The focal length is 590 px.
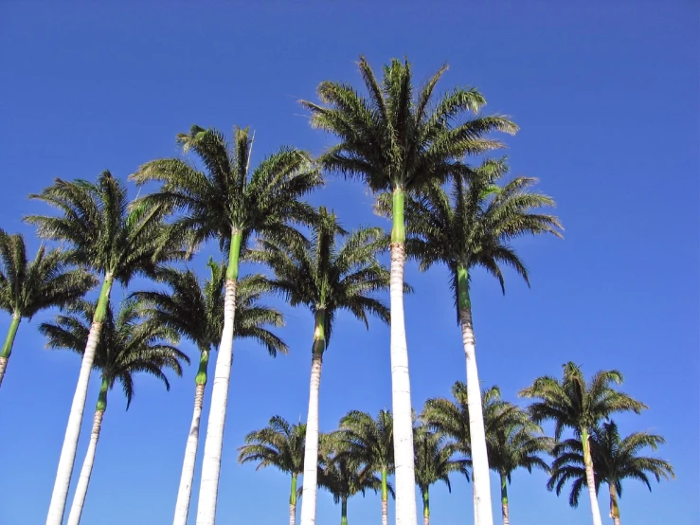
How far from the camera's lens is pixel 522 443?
4391cm

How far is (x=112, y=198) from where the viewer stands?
82.6ft

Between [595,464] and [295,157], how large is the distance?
32.6m

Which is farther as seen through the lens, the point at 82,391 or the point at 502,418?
the point at 502,418

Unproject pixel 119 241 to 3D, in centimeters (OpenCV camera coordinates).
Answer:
(-989, -92, 2531)

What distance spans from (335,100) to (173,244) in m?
9.53

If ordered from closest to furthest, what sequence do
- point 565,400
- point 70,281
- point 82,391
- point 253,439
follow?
point 82,391 → point 70,281 → point 565,400 → point 253,439

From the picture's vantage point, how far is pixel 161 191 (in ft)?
71.5

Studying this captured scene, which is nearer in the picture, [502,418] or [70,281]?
[70,281]

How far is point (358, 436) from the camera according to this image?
145ft

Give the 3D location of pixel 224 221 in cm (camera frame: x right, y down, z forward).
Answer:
(-468, -153, 2188)

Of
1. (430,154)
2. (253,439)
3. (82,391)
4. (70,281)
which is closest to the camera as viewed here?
(430,154)

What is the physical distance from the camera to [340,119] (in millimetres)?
19422

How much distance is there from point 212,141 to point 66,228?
883 cm

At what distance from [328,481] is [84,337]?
29.7 m

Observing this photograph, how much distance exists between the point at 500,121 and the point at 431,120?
2317 mm

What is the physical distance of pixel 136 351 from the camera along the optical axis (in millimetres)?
31109

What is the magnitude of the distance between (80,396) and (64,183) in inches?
350

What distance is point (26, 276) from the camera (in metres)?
27.3

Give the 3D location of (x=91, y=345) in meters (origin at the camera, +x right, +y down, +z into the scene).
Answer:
(-10.87, 3.49, 24.78)

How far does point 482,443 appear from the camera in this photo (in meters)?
20.3

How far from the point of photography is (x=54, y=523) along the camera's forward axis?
875 inches

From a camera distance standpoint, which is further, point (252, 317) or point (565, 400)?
point (565, 400)
